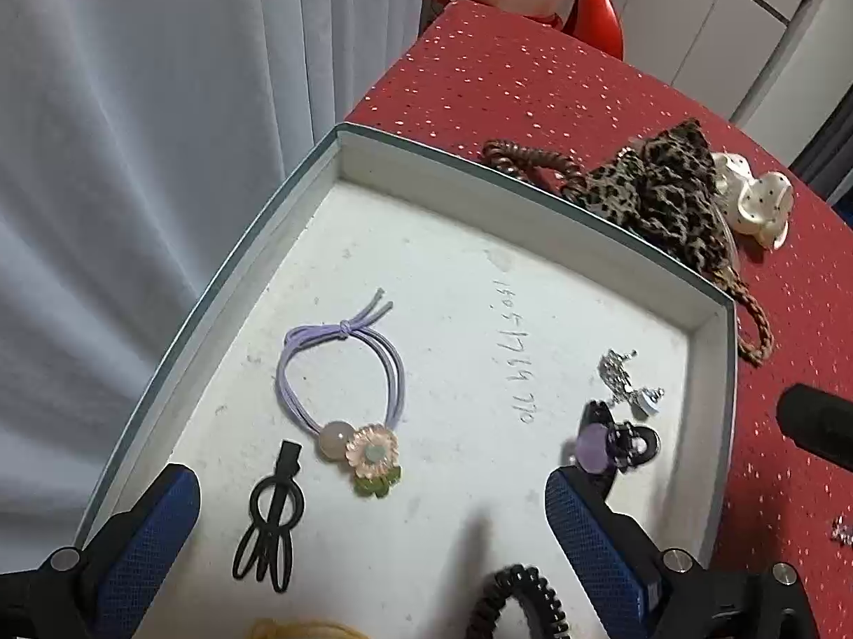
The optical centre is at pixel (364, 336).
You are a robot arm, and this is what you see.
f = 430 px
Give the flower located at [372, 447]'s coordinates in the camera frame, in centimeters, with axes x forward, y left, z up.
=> 14.6, -0.1, -3.5
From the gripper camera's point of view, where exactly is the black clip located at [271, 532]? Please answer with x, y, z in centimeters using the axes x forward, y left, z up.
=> 14.1, 3.5, -6.6
